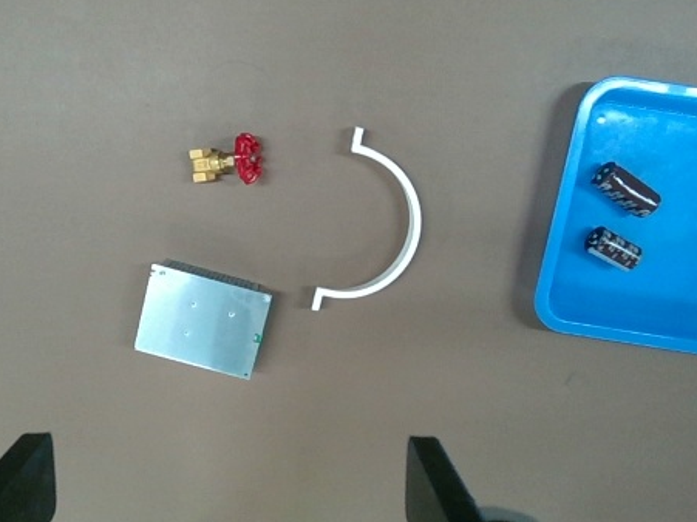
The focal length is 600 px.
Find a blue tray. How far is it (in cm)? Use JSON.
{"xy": [686, 139], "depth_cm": 61.1}
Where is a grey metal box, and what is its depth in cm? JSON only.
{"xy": [203, 320], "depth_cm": 63.7}
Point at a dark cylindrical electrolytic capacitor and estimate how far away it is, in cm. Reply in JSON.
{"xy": [628, 190], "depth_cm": 59.0}
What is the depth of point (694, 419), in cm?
66.4
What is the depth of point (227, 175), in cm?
64.6
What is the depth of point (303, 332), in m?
0.672
